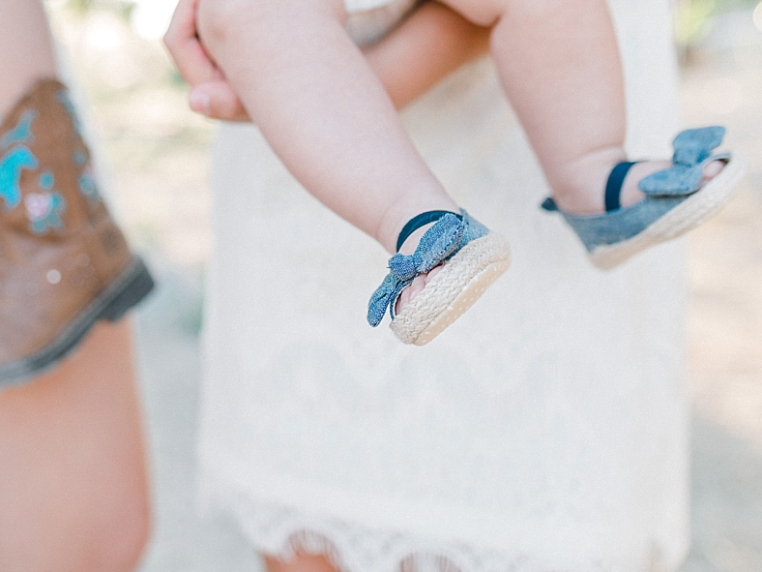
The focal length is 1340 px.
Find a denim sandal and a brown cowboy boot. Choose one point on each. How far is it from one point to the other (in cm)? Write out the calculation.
Denim sandal: pixel (659, 201), depth ≈ 63.9 cm
Brown cowboy boot: pixel (38, 252), depth ≈ 83.6 cm
Offset in the image plane ≈ 33.1 cm
Depth offset = 83.6 - 63.9 = 19.7 cm
Straight-line distance = √(offset in the image plane² + depth offset²) = √(33.1² + 19.7²) = 38.5 cm
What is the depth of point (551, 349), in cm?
77.3
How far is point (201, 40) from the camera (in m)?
0.726
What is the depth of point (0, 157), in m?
0.828
